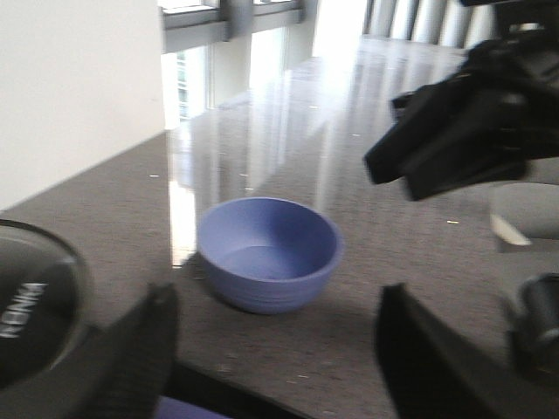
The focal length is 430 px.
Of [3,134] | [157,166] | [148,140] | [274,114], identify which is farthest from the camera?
[274,114]

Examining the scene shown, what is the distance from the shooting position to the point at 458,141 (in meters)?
0.248

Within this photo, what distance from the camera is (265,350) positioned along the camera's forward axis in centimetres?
38.8

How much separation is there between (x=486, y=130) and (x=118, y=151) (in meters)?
0.602

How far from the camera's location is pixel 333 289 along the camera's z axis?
469 mm

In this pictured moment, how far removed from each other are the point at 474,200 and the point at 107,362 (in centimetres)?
70.2

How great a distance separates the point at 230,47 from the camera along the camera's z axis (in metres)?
1.663

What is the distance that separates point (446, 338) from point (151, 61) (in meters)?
0.729

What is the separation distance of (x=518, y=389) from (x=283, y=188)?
59.4 centimetres

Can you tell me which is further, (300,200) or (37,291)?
(300,200)

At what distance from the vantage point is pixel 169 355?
4.26 inches

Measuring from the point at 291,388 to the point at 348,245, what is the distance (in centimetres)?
22.3

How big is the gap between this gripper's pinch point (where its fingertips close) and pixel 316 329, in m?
0.318

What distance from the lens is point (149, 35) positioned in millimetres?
708

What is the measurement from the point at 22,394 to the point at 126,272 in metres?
0.426

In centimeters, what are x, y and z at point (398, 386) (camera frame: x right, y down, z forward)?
(2.7, 4.4, 9.9)

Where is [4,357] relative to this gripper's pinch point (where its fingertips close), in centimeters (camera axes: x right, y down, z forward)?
(-11.5, 3.6, 6.6)

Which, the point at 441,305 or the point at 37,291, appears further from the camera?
the point at 441,305

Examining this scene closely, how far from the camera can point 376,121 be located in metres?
0.982

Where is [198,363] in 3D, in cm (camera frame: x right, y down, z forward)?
(-6.9, 14.6, 37.0)

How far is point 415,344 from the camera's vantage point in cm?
9.2

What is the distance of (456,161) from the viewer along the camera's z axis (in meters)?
0.249

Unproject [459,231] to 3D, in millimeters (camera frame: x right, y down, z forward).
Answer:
(249, 55, 599)

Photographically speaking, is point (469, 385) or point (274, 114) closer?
point (469, 385)

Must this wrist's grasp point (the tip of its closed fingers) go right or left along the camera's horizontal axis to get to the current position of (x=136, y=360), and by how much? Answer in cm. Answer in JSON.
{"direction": "left", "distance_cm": 2.7}

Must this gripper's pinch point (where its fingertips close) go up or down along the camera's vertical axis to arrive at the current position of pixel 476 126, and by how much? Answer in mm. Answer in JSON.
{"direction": "up", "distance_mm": 70}

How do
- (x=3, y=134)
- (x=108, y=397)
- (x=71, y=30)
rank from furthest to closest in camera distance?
1. (x=71, y=30)
2. (x=3, y=134)
3. (x=108, y=397)
